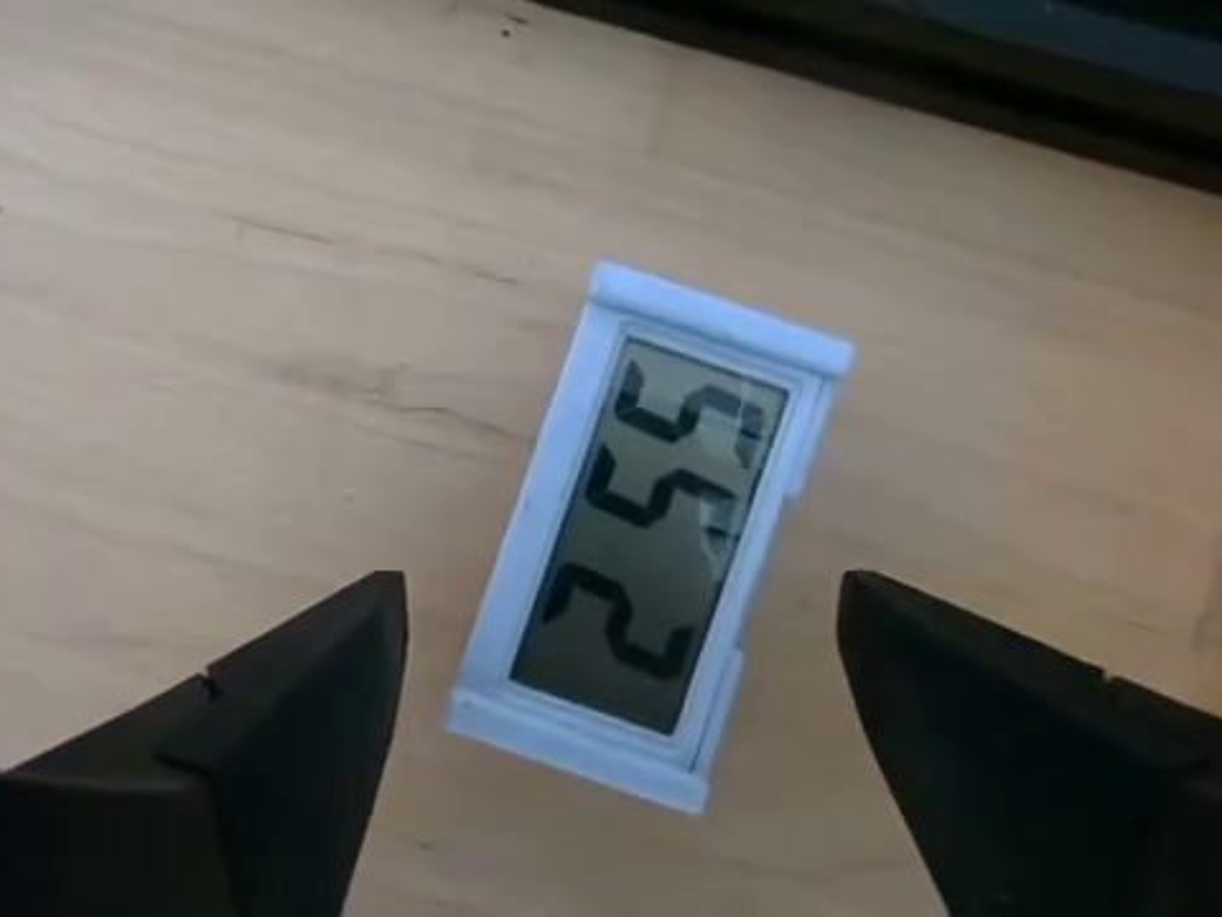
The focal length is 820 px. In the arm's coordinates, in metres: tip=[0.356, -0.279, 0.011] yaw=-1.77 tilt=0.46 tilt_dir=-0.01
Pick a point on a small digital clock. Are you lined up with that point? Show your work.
Small digital clock: at (658, 531)
Going straight down, the gripper lands at: (619, 599)
Error right in the picture ≈ 0.004 m
Error up in the picture ≈ 0.009 m
Picture right, in the arm's axes = (cos(yaw), sin(yaw)) = (cos(-1.77), sin(-1.77)) = (-0.198, -0.980)
Picture up, in the arm's axes = (-sin(yaw), cos(yaw)) = (0.980, -0.198)
Move = error right × picture right + error up × picture up = 0.004 × (-0.198, -0.980) + 0.009 × (0.980, -0.198) = (0.008, -0.006) m
Target = tip + move = (0.356, -0.279) + (0.008, -0.006) = (0.364, -0.285) m
Length of the move = √(0.008² + (-0.006)²) = 0.010 m
Lined up (within 0.02 m)? 0.010 < 0.02, so yes
